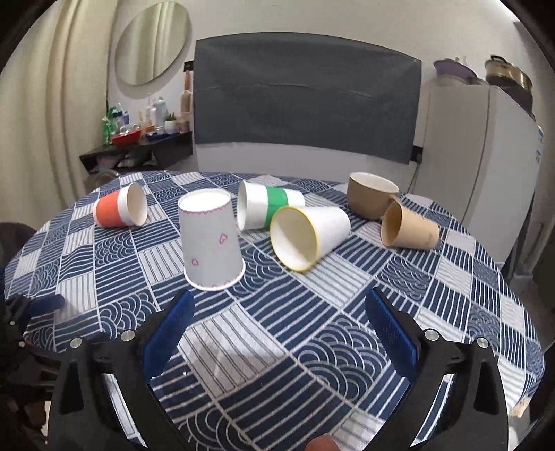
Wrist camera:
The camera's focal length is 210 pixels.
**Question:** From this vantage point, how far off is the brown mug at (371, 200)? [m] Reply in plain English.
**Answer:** From the lens, the brown mug at (371, 200) is about 0.347 meters away.

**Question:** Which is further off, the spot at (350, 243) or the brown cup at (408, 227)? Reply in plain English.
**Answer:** Depth comparison of the spot at (350, 243) and the brown cup at (408, 227): the farther is the spot at (350, 243).

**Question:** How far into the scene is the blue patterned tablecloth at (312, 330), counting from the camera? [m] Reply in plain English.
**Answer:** The blue patterned tablecloth at (312, 330) lies at roughly 0.185 meters from the camera.

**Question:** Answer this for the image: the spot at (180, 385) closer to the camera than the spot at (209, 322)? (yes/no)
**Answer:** yes

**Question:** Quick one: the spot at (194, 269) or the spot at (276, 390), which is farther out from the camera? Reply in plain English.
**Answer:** Comparing the spot at (194, 269) and the spot at (276, 390), the more distant object is the spot at (194, 269).

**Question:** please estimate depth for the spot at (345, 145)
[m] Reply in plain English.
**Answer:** The range from the camera to the spot at (345, 145) is 0.972 meters.

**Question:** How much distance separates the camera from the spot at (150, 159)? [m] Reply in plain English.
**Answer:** The distance from the camera to the spot at (150, 159) is 0.910 meters.

